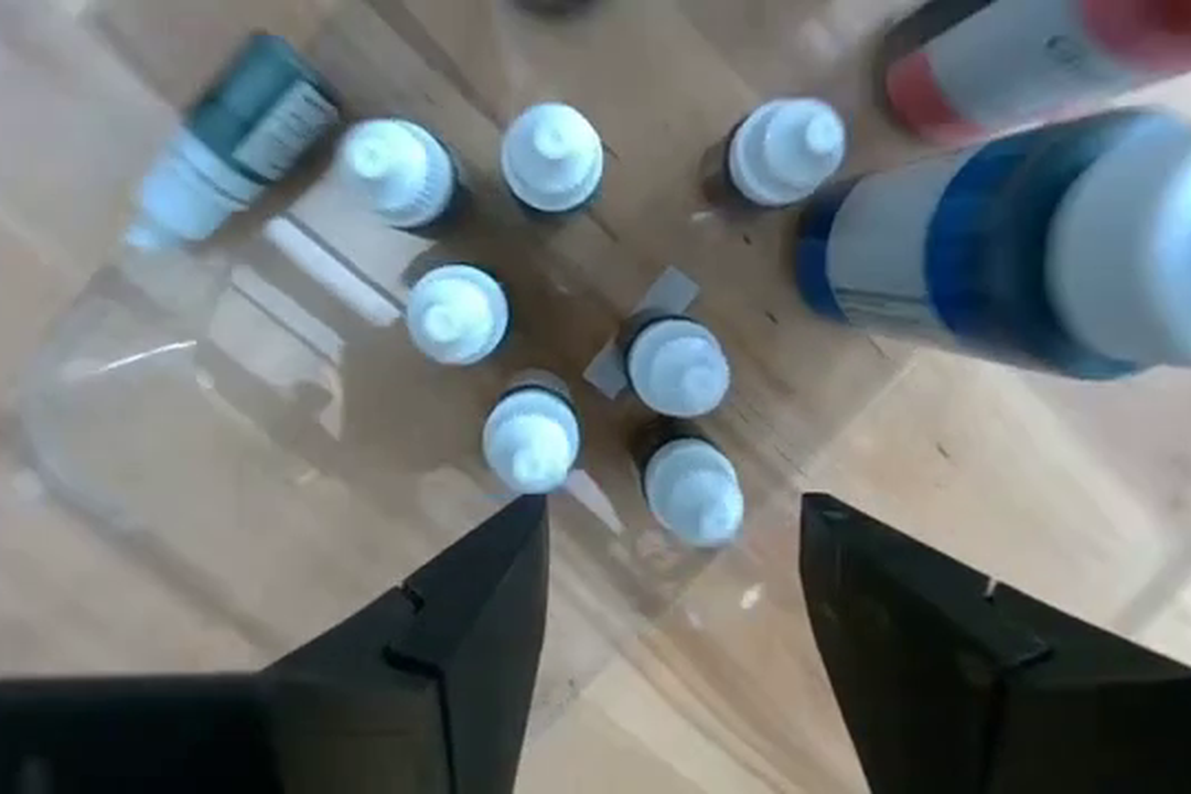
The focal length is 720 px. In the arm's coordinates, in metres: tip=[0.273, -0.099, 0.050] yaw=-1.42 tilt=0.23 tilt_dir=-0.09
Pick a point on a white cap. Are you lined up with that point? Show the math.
White cap: pixel (550, 155)
Spot straight below the gripper: (662, 481)
Offset right in the image ≈ -0.020 m
Offset up in the image ≈ 0.057 m
Image right, in the arm's axes = (cos(yaw), sin(yaw)) = (cos(-1.42), sin(-1.42)) = (0.150, -0.989)
Image up, in the arm's axes = (-sin(yaw), cos(yaw)) = (0.989, 0.150)
Move = offset right · image right + offset up · image up = -0.020 · (0.150, -0.989) + 0.057 · (0.989, 0.150) = (0.053, 0.028) m
New position = tip + move = (0.273, -0.099) + (0.053, 0.028) = (0.326, -0.071) m
Distance to move = √(0.053² + 0.028²) = 0.060 m
Lined up (within 0.02 m)? 0.060 ≥ 0.02, so no
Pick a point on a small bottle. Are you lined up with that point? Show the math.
Small bottle: pixel (530, 426)
Spot straight below the gripper: (662, 481)
Offset right in the image ≈ -0.024 m
Offset up in the image ≈ 0.011 m
Image right, in the arm's axes = (cos(yaw), sin(yaw)) = (cos(-1.42), sin(-1.42)) = (0.150, -0.989)
Image up, in the arm's axes = (-sin(yaw), cos(yaw)) = (0.989, 0.150)
Move = offset right · image right + offset up · image up = -0.024 · (0.150, -0.989) + 0.011 · (0.989, 0.150) = (0.007, 0.025) m
New position = tip + move = (0.273, -0.099) + (0.007, 0.025) = (0.280, -0.074) m
Distance to move = √(0.007² + 0.025²) = 0.026 m
Lined up (within 0.02 m)? 0.026 ≥ 0.02, so no
